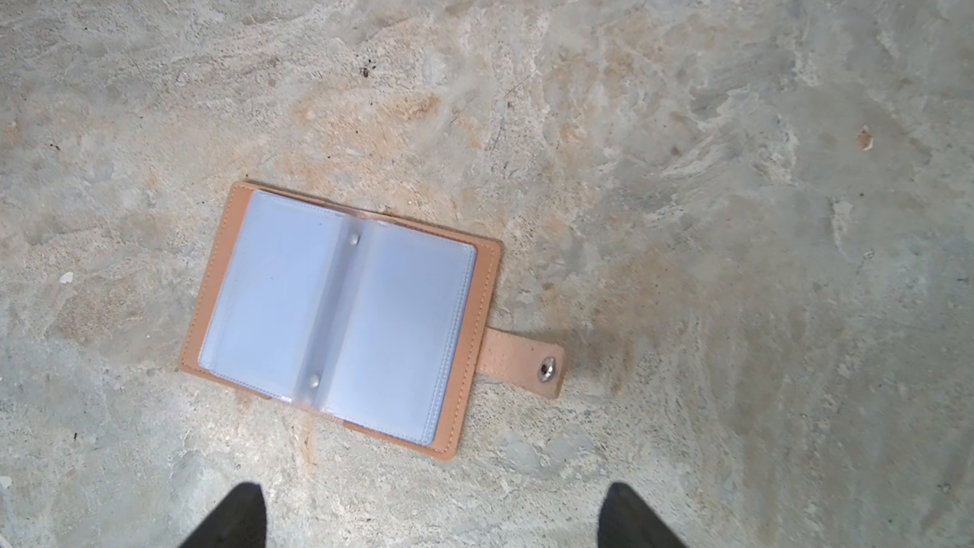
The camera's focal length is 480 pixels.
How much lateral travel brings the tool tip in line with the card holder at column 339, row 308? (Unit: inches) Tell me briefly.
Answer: My estimate is 1.6in left.
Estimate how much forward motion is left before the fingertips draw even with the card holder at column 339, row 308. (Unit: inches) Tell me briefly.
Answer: 5.9in from the fingertips.
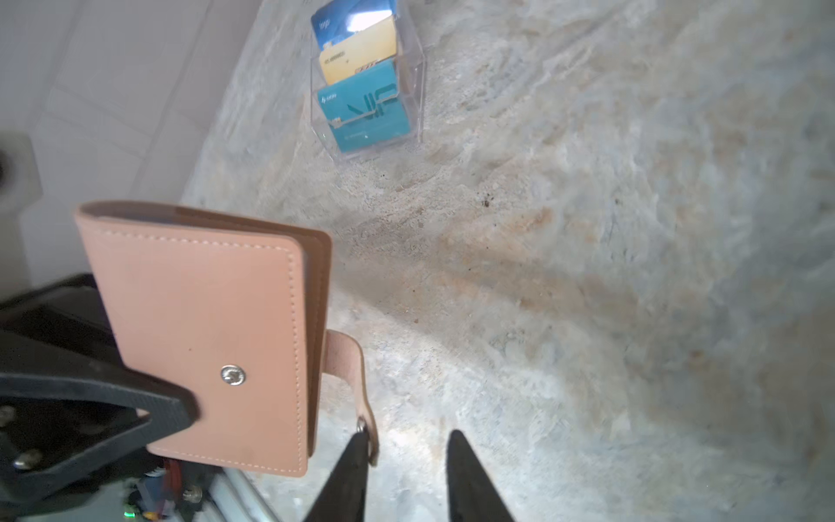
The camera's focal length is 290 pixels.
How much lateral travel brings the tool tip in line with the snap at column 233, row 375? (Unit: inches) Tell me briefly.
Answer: My estimate is 2.5in left.
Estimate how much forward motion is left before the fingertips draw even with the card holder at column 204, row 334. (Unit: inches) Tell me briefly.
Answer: 1.0in from the fingertips.
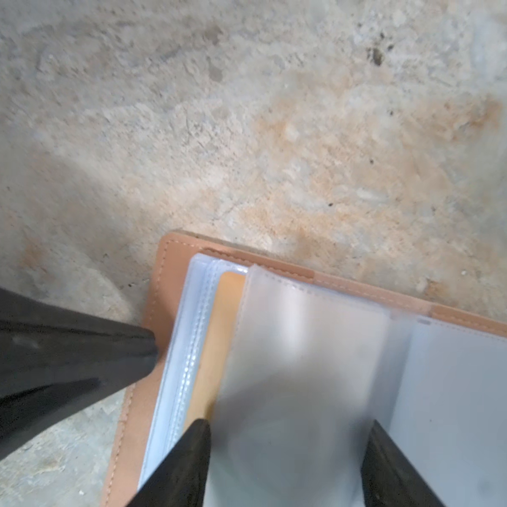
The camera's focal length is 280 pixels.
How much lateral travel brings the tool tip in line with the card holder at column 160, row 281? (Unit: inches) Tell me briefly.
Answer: My estimate is 1.7in left.
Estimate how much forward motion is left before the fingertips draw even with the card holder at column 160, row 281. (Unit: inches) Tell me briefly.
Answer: 1.3in from the fingertips.
